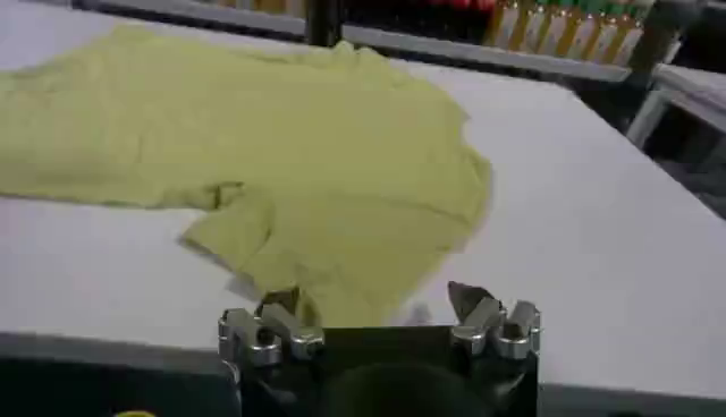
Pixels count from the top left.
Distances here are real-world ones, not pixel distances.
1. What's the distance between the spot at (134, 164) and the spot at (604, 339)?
about 37.0 centimetres
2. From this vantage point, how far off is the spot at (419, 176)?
about 35.5 centimetres
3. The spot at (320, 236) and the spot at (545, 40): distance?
about 114.7 centimetres
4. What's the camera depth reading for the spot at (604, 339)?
about 23.9 centimetres
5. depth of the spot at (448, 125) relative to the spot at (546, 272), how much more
about 17.5 centimetres
